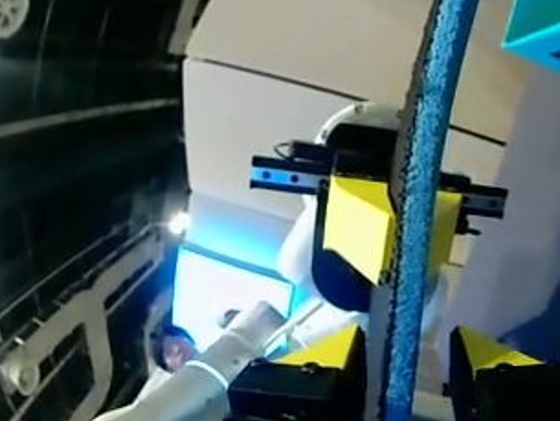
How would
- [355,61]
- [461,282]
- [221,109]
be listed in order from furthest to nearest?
[221,109]
[355,61]
[461,282]

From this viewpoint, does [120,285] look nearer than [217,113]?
No

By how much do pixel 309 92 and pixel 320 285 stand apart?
1.367 meters

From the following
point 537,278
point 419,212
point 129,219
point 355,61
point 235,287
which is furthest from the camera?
point 129,219

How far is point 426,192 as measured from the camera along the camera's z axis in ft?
0.225

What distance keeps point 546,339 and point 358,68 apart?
130.6 cm

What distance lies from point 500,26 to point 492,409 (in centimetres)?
181.2

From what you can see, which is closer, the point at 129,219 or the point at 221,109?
the point at 221,109

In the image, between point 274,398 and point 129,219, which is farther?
point 129,219

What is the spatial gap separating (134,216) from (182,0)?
2.712 metres

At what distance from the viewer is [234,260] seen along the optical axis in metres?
2.061

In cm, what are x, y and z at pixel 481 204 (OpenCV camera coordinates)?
(10.3, -0.2, 17.9)

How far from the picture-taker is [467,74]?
4.584 ft

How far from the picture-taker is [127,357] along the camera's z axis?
506.4 centimetres

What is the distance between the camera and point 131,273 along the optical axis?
502.4 cm

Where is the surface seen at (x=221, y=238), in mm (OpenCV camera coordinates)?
(-333, 152, 2147)

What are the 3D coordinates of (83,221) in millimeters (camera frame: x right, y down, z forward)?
(-2353, 158, 4132)

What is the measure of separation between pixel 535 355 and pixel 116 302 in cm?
523.7

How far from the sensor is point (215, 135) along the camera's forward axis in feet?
5.980

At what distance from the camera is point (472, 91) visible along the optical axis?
1.393 meters

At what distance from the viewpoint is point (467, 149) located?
1.427 metres

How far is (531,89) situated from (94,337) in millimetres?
5228

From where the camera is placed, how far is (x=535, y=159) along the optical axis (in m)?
0.558
